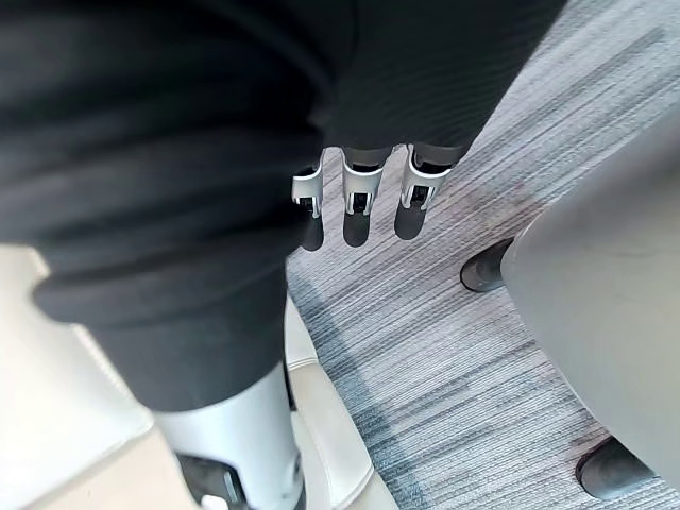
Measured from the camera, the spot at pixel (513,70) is 70 millimetres away.
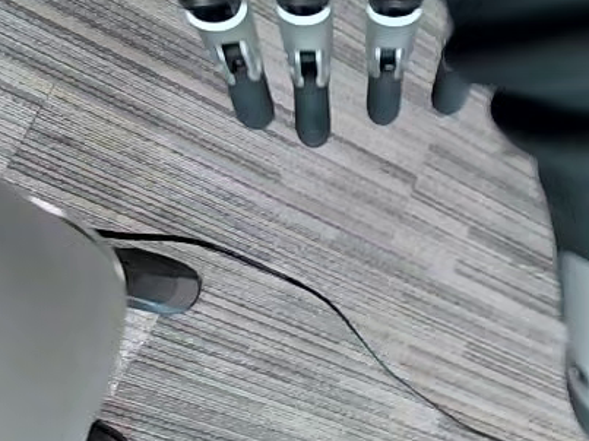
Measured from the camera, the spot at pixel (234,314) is 631 millimetres away.
